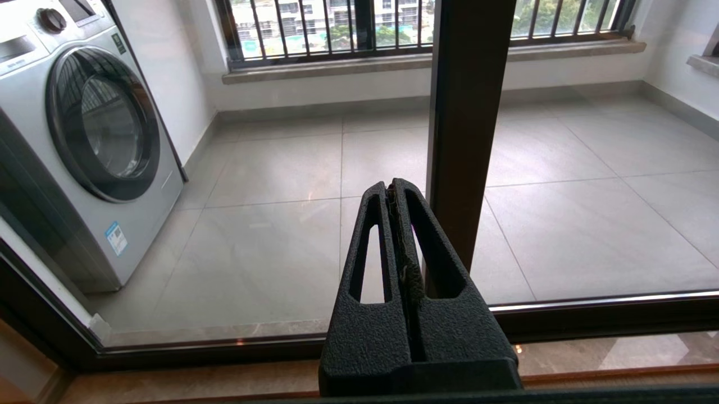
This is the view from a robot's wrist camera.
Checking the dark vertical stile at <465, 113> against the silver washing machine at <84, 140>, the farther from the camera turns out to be the silver washing machine.
